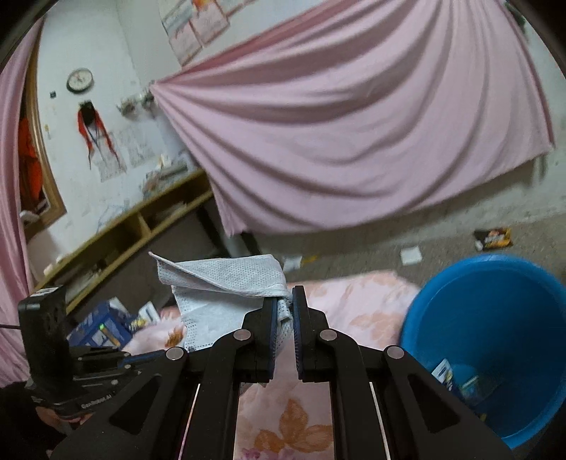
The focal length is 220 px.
1. Please compute the straight-line distance between the pink curtain located at column 354, row 124 and the spot at pixel column 383, row 76. Reply in plain English. If it isn't there, say not visible.
About 24 centimeters, straight-line.
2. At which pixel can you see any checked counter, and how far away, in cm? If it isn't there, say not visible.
not visible
